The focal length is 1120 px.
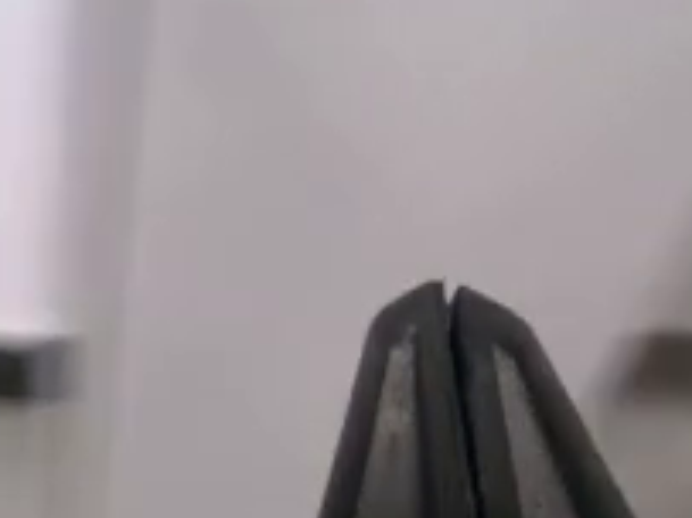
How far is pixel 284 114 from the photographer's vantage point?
1.420 feet

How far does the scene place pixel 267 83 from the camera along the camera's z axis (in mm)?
422

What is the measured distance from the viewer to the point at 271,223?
463 millimetres

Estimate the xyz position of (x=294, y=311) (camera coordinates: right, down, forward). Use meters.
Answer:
(-0.024, 0.024, 0.497)

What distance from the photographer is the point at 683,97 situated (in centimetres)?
47.2

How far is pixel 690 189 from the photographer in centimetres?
50.1

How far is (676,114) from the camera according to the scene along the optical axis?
47.6cm

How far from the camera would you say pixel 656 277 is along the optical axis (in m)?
0.532

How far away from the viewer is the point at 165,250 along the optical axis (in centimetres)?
45.9

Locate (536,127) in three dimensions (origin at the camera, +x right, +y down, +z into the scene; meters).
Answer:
(0.078, -0.053, 0.465)

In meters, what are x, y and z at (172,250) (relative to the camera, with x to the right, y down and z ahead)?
(-0.072, -0.003, 0.459)

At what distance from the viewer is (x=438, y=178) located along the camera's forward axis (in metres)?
0.470
